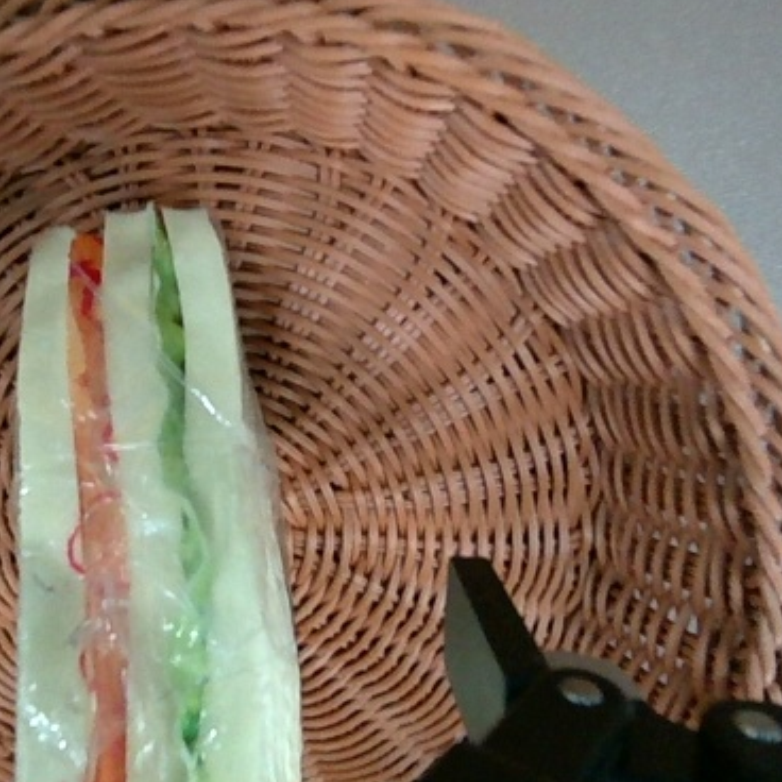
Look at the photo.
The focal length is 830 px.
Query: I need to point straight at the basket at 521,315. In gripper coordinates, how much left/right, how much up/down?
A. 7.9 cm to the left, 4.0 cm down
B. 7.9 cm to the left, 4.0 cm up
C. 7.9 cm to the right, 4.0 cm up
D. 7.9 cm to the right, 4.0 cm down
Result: C
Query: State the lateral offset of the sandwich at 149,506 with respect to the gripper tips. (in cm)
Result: 1.2 cm to the left
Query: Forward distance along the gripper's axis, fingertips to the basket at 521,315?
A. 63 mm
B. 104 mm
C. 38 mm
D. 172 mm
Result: A
